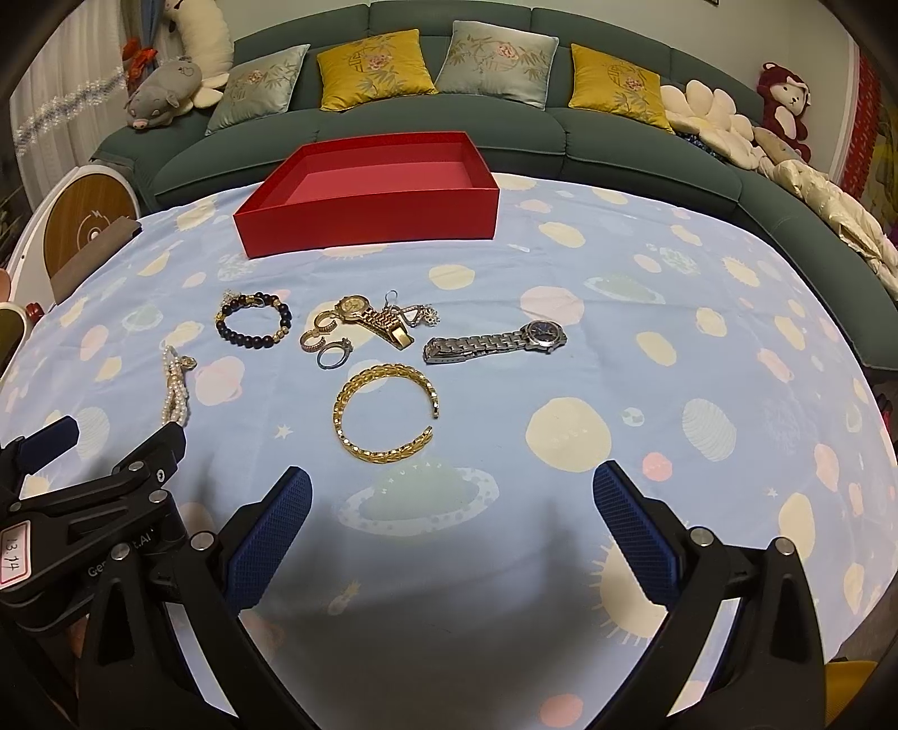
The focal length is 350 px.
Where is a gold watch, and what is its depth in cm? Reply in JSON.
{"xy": [369, 316], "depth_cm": 22.8}
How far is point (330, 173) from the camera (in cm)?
42.1
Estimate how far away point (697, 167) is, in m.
0.76
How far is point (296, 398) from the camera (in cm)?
18.8
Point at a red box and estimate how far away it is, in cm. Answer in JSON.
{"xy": [364, 215], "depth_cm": 26.9}
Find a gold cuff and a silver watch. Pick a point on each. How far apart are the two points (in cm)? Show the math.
Gold cuff: pixel (386, 413), depth ≈ 18.4 cm
Silver watch: pixel (496, 338), depth ≈ 21.7 cm
Gap in the image plane ≈ 7.7 cm
Depth gap = 21.7 - 18.4 = 3.3 cm
Distance = √(gap in the image plane² + depth gap²) = √(7.7² + 3.3²) = 8.4 cm
